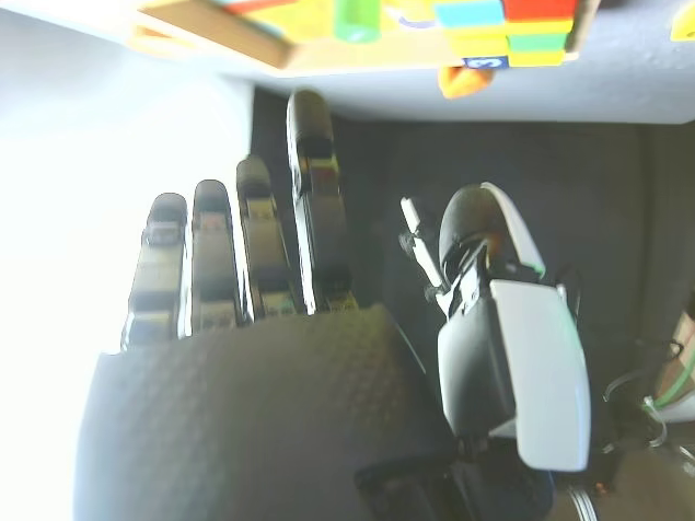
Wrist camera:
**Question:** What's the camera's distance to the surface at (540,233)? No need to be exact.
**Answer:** approx. 28in

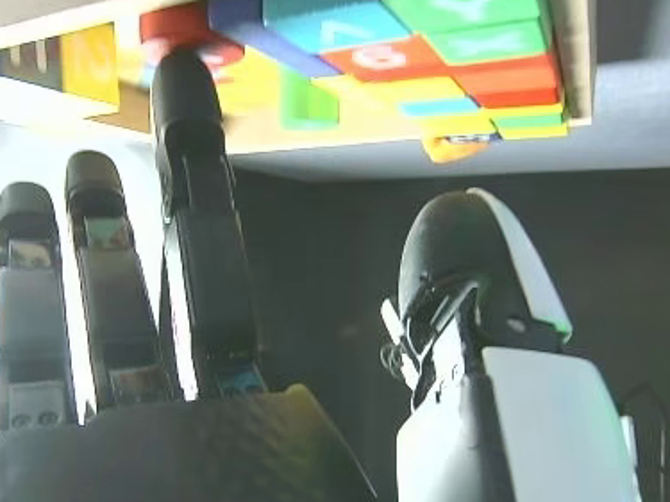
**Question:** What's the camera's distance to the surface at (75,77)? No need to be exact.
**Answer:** approx. 9in

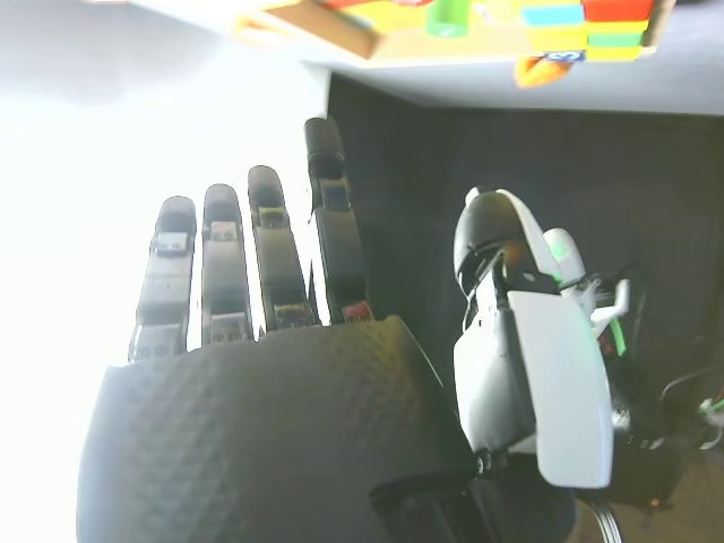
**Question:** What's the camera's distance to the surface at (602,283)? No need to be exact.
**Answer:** approx. 18in

